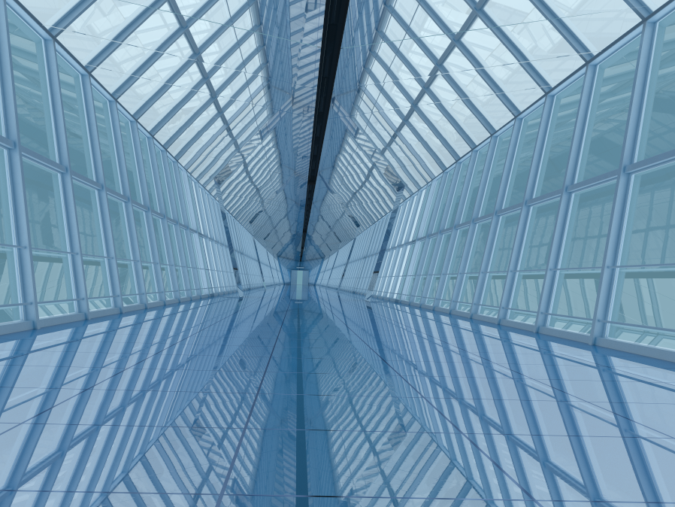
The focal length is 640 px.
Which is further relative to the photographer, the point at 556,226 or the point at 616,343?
the point at 556,226

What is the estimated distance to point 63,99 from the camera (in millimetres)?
31243

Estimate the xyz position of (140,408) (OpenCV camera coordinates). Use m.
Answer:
(-1.02, 0.76, 3.69)

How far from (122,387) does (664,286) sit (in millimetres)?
34254

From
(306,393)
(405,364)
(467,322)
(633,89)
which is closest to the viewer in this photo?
(306,393)

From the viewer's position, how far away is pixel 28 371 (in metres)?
4.85

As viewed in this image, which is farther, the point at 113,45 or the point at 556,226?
the point at 556,226

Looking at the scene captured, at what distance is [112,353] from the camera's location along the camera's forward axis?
609 cm

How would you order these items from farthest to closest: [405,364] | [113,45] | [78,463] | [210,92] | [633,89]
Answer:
[210,92], [113,45], [633,89], [405,364], [78,463]

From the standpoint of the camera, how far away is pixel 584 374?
5.74 meters

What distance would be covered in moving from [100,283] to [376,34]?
20.1 meters

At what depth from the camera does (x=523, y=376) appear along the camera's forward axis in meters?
5.47

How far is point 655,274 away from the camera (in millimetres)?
33511

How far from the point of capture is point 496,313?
90.9ft

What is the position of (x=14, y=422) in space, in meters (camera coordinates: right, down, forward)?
(-1.47, 0.73, 3.26)

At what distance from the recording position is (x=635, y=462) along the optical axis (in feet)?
9.62

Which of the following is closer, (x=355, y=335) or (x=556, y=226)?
(x=355, y=335)

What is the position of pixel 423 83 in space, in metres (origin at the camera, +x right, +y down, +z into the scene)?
(1.47, -2.79, 10.52)

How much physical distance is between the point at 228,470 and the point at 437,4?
5.87 meters

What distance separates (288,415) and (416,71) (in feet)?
23.6

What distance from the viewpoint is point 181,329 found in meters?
9.06

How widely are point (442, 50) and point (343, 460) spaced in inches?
282

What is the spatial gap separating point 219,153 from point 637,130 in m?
12.6
